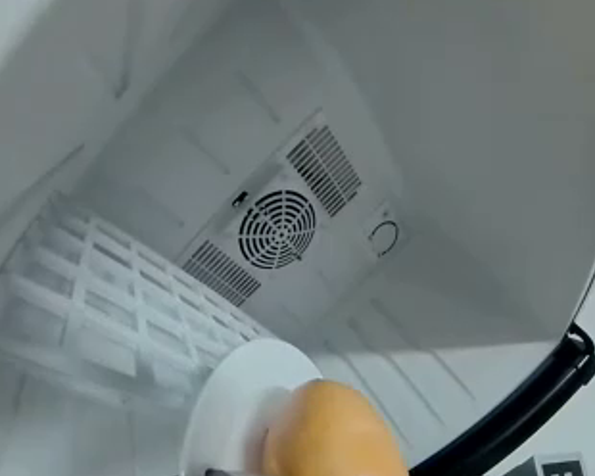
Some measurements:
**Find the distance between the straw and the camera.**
I can't find the straw in this picture.

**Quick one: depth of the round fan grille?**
About 0.280 m.

